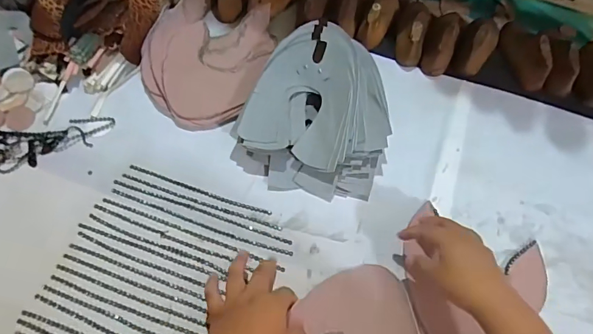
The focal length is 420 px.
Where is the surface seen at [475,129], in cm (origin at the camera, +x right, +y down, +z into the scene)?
(25.6, -5.4, 59.6)

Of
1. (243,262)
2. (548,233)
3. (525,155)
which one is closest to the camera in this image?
(243,262)

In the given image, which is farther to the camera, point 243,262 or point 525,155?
point 525,155

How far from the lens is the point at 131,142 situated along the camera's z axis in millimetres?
560

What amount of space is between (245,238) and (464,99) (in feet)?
1.263

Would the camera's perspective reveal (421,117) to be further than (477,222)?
Yes

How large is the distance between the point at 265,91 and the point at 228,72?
8.5 cm

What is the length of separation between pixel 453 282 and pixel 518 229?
0.204 meters

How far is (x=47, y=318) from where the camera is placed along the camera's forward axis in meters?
0.439

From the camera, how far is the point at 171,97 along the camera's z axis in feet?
1.922

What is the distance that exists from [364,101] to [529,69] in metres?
0.281

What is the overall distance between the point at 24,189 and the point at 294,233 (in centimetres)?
34.1

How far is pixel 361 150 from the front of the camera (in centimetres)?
52.3

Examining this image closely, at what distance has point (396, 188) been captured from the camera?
0.545 m

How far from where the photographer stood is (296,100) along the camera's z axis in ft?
1.829

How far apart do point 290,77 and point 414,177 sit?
0.214m

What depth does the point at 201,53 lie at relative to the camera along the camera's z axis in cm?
61.7

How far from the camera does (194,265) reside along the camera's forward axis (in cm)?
48.0

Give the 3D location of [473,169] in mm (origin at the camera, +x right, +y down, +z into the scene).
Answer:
(239, 4, 562)

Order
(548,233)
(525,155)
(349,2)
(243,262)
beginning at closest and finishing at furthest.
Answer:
(243,262)
(548,233)
(525,155)
(349,2)

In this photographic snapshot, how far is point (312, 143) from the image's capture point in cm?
52.7

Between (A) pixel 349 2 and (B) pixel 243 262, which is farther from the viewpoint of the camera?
(A) pixel 349 2

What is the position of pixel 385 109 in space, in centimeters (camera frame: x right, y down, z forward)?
(11.4, -7.4, 53.5)
